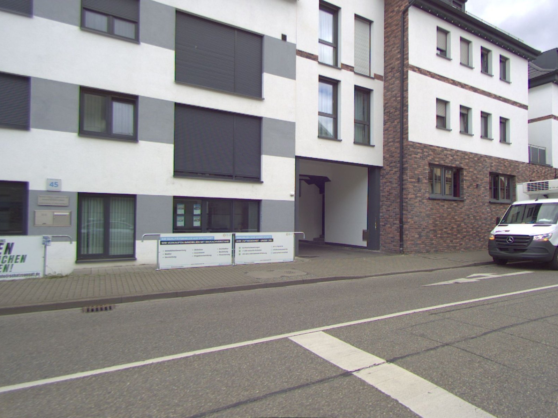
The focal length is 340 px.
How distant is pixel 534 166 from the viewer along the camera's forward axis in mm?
18526

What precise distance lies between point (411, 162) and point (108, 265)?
1120 cm

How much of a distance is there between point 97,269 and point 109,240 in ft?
2.79

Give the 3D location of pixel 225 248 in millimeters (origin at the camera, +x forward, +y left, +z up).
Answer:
(9938, 1546, -1086)

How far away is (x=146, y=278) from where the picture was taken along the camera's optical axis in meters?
8.42

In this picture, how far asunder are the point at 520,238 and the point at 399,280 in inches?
193

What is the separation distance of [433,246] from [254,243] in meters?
8.09

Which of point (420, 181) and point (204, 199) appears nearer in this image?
point (204, 199)

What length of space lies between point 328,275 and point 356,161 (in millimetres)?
6223

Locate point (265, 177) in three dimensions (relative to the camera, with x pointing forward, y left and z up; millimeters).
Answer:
(11861, 460, 1048)

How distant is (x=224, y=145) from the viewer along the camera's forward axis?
11.3m

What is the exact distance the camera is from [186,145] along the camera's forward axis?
35.5ft

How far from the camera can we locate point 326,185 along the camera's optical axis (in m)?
17.5

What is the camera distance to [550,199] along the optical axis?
446 inches

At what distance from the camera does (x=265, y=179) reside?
39.0 feet

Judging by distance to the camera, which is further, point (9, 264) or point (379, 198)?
point (379, 198)

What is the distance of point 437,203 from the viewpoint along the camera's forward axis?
14.3m

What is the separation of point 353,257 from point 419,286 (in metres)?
4.27

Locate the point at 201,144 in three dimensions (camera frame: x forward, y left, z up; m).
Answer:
(10.96, 2.44, 1.98)

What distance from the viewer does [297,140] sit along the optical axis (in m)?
12.6

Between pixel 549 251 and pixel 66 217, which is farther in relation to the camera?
pixel 549 251

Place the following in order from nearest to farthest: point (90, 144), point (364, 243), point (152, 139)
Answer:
point (90, 144), point (152, 139), point (364, 243)

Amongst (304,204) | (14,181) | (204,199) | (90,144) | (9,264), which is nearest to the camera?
(9,264)
